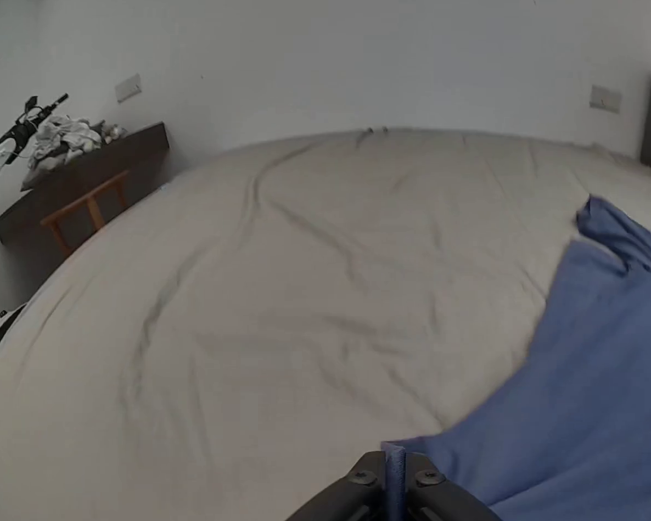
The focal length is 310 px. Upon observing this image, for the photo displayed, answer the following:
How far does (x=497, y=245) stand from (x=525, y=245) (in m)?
0.040

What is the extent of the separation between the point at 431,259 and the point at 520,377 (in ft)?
0.605

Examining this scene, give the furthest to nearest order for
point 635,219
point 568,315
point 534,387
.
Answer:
point 635,219 → point 568,315 → point 534,387

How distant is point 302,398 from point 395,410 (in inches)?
2.83

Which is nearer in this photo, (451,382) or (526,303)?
(451,382)

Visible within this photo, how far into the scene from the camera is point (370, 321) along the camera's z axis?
278mm

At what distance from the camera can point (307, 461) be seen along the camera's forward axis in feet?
0.580

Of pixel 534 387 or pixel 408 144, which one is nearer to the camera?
pixel 534 387

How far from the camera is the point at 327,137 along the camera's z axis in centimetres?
116.8

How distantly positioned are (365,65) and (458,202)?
0.928 meters

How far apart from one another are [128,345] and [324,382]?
9.87 inches

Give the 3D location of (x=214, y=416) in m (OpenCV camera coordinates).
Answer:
(-0.094, 0.117, 0.221)

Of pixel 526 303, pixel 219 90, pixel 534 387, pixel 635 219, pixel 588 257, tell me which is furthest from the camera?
pixel 219 90

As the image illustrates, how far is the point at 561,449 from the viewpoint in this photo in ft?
0.434

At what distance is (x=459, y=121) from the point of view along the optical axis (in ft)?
3.748

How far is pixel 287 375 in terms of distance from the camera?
0.243 m

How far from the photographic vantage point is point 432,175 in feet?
2.062

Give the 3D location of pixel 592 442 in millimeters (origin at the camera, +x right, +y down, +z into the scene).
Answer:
(176, 119, 129)

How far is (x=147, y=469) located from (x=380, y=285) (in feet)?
0.913

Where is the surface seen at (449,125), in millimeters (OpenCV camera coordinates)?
(475, -577, 1162)

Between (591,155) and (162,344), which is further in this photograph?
(591,155)

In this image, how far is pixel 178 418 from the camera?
0.737 feet

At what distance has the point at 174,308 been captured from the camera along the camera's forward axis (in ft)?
1.183
